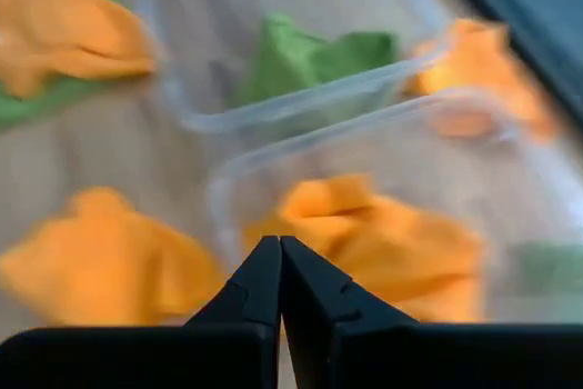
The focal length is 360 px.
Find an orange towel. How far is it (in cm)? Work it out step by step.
Location: (405, 251)
Edges: (282, 203), (479, 283)
Size in the image = sqrt((479 - 282)^2 + (283 - 203)^2) = 213 px
Actual size: about 15.4 cm
Depth = focal length * actual size / size in the image = 360 * 15.4 / 213 = 26.0 cm
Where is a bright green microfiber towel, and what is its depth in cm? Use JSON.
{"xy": [300, 61], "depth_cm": 36.5}
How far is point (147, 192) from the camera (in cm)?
41.0
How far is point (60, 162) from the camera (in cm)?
42.1
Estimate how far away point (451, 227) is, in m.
0.269
